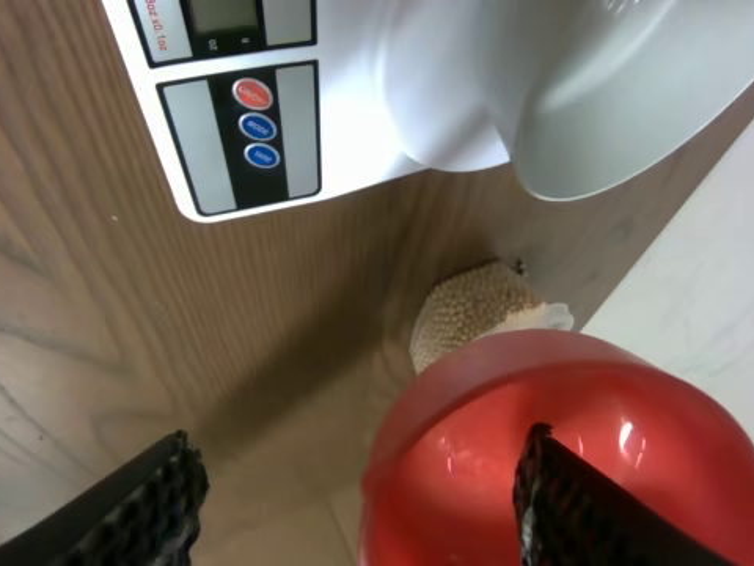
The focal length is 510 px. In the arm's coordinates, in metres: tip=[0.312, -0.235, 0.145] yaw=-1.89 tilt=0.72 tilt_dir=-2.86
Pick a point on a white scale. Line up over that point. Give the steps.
White scale: at (313, 96)
Spot straight below the gripper: (165, 49)
Gap right in the picture ≈ 0.045 m
Gap up in the picture ≈ -0.029 m
Picture right, in the arm's axes = (cos(yaw), sin(yaw)) = (cos(-1.89), sin(-1.89)) = (-0.314, -0.949)
Picture up, in the arm's axes = (-sin(yaw), cos(yaw)) = (0.949, -0.314)
Move = gap right * picture right + gap up * picture up = 0.045 * (-0.314, -0.949) + (-0.029) * (0.949, -0.314) = (-0.042, -0.034) m
New position = tip + move = (0.312, -0.235) + (-0.042, -0.034) = (0.270, -0.269) m
Length of the move = sqrt((-0.042)^2 + (-0.034)^2) = 0.054 m
Lined up already (within 0.02 m)? 0.054 >= 0.02, so no
